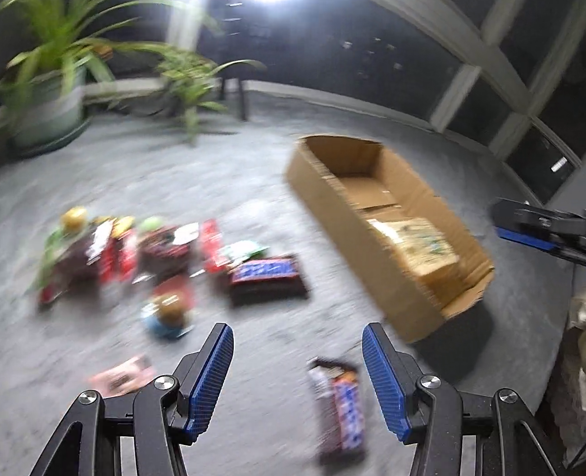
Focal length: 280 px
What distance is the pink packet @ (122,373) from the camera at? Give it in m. 0.150 m
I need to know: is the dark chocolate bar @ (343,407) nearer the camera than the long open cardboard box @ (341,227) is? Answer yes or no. Yes
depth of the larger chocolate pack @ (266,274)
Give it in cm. 22.7 cm
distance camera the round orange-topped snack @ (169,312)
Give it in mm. 181 mm
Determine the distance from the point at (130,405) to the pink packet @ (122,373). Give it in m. 0.123 m
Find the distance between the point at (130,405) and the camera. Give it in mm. 61 mm
